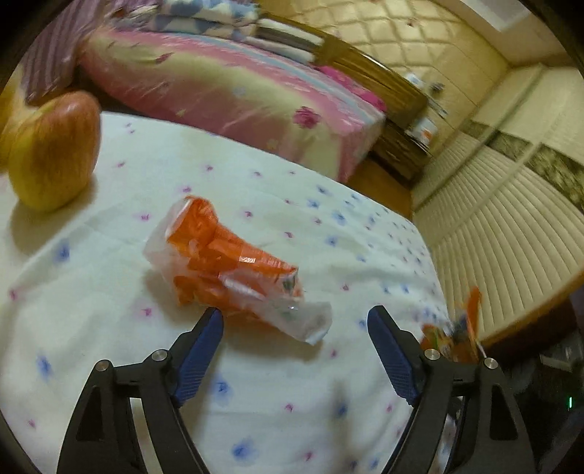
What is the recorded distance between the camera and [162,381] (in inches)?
2.09

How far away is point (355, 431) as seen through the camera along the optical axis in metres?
0.109

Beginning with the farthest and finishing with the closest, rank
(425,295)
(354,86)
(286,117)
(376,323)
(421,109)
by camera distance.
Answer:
(421,109) > (354,86) > (286,117) > (425,295) > (376,323)

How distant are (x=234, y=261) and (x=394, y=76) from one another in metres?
2.472

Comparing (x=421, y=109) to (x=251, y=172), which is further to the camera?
(x=421, y=109)

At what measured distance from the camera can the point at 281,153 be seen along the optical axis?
17.36 inches

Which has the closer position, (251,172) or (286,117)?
(251,172)

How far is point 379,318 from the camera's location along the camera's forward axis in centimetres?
9.5

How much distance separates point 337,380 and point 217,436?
3.26 inches

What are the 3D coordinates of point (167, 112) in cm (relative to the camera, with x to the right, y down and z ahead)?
(-35.1, -37.9, 45.7)

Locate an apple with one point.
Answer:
[55,150]

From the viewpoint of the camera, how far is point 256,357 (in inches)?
4.50

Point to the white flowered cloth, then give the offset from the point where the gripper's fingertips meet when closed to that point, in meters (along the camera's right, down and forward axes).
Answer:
(110,328), offset (-0.096, 0.006, -0.049)

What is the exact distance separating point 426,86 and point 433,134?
1.780ft

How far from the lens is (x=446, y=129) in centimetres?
174.3

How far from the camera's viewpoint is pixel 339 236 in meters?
0.210

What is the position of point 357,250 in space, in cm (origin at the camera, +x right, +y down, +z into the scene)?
(5.9, 0.0, 21.1)

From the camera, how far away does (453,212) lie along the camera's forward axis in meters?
1.191

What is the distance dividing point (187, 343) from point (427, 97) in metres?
2.542
